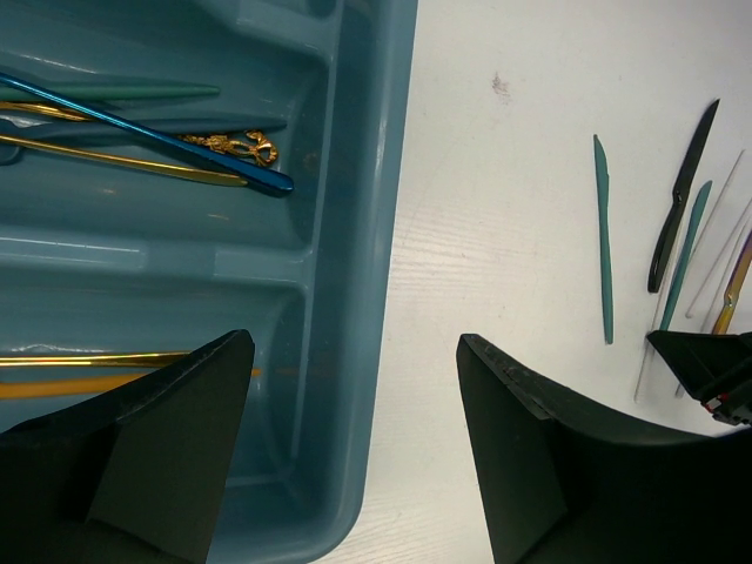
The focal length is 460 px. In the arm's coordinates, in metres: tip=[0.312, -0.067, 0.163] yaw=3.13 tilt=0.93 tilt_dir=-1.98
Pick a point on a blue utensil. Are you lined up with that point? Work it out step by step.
Blue utensil: pixel (142, 131)
Where the gripper would land if lowered vertically: (259, 308)
Offset right in the picture ≈ -0.059 m
Offset up in the picture ≈ 0.091 m
Picture right, in the arm's axes = (cos(yaw), sin(yaw)) = (cos(3.13), sin(3.13)) = (-1.000, 0.012)
Picture up, in the arm's axes = (-sin(yaw), cos(yaw)) = (-0.012, -1.000)
Move = offset right × picture right + offset up × picture up = -0.059 × (-1.000, 0.012) + 0.091 × (-0.012, -1.000) = (0.058, -0.092) m
Target = tip + move = (0.312, -0.067) + (0.058, -0.092) = (0.370, -0.159) m
Distance to move = √(0.058² + (-0.092)²) = 0.109 m
Lined up (within 0.02 m)? 0.109 ≥ 0.02, so no
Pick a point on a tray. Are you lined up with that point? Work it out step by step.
Tray: pixel (376, 235)
Where the gripper would land if lowered vertically: (259, 308)
Offset right in the picture ≈ 0.037 m
Offset up in the picture ≈ 0.038 m
Picture right, in the arm's axes = (cos(yaw), sin(yaw)) = (cos(3.13), sin(3.13)) = (-1.000, 0.012)
Picture up, in the arm's axes = (-sin(yaw), cos(yaw)) = (-0.012, -1.000)
Move = offset right × picture right + offset up × picture up = 0.037 × (-1.000, 0.012) + 0.038 × (-0.012, -1.000) = (-0.037, -0.038) m
Target = tip + move = (0.312, -0.067) + (-0.037, -0.038) = (0.275, -0.105) m
Distance to move = √((-0.037)² + (-0.038)²) = 0.053 m
Lined up (within 0.02 m)? 0.053 ≥ 0.02, so no
